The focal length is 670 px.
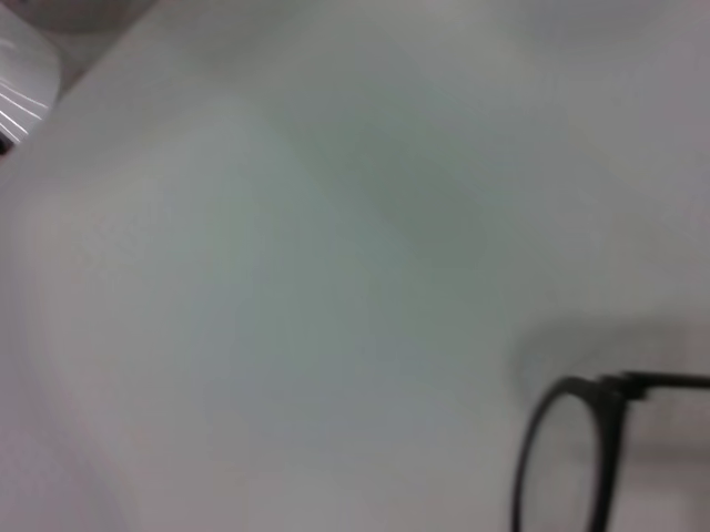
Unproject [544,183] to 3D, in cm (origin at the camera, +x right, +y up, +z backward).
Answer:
(6.2, 2.9, -23.1)

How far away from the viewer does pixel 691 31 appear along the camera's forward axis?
0.230m

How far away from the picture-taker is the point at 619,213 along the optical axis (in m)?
0.232

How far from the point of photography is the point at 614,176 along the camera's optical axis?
0.232 m

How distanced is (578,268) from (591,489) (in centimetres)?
7.7

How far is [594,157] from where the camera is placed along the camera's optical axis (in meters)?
0.231

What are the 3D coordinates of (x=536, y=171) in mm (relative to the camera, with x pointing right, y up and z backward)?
(59, 33, -230)

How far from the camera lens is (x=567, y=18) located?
227 mm

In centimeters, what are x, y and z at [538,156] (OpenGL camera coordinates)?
(6.0, 3.8, -23.0)

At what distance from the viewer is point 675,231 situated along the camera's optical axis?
234 millimetres

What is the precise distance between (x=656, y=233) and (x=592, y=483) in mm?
90

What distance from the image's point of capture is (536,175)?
23.0 cm

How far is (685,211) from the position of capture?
233 millimetres

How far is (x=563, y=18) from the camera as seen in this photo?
22.7 cm

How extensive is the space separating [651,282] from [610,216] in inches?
1.07
